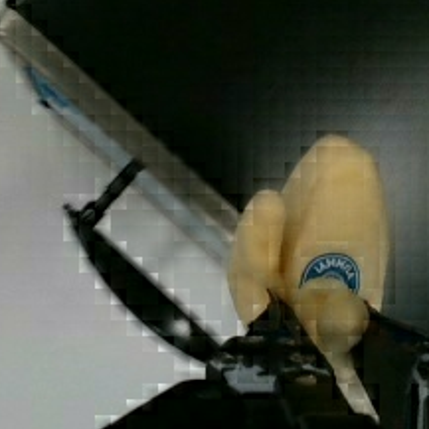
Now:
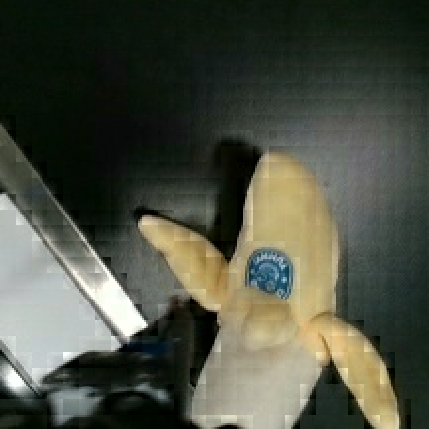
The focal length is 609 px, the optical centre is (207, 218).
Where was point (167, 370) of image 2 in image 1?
on the gripper
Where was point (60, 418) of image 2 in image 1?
on the gripper
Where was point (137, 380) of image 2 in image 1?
on the gripper
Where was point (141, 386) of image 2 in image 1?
on the gripper
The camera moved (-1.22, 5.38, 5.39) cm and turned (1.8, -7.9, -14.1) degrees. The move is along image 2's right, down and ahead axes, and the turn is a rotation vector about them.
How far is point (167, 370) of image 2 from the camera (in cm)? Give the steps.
In image 1: it moves with the camera, so can't triangulate
Estimated depth ≈ 12.0 cm
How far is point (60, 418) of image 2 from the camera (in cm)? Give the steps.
In image 1: it moves with the camera, so can't triangulate
Estimated depth ≈ 10.2 cm
